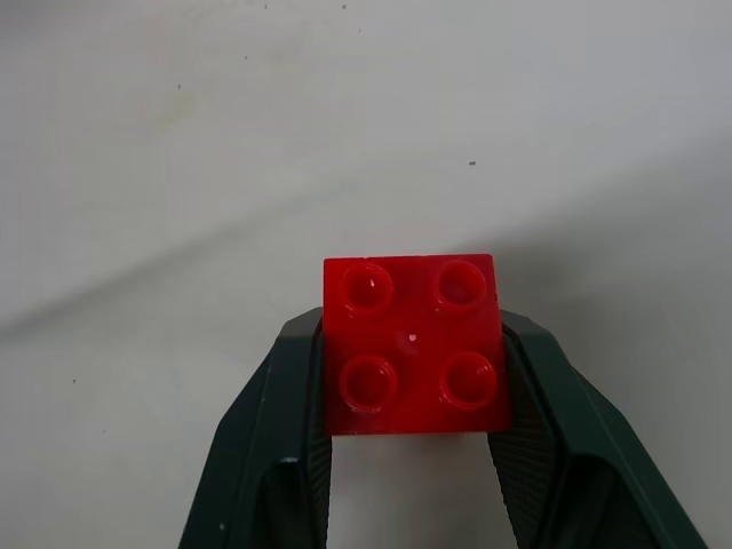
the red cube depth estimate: 7.5cm
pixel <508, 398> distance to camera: 7.3cm
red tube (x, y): not in view
